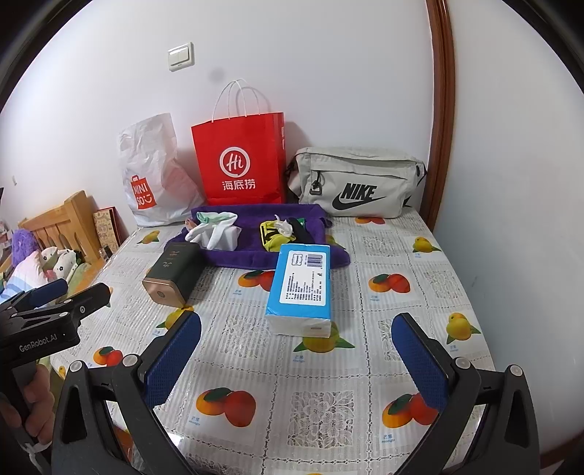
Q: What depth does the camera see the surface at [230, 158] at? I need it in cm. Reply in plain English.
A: About 54.0 cm.
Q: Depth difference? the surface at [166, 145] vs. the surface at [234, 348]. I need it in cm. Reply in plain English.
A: I'd say 16.6 cm.
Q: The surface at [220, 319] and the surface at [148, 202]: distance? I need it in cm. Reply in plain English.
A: My estimate is 42.6 cm.
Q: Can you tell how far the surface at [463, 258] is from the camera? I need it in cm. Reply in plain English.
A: The depth is 53.6 cm.
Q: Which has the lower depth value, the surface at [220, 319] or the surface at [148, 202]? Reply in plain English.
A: That's the surface at [220, 319].
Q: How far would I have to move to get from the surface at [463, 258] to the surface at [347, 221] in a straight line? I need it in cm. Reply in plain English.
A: Roughly 37.7 cm.
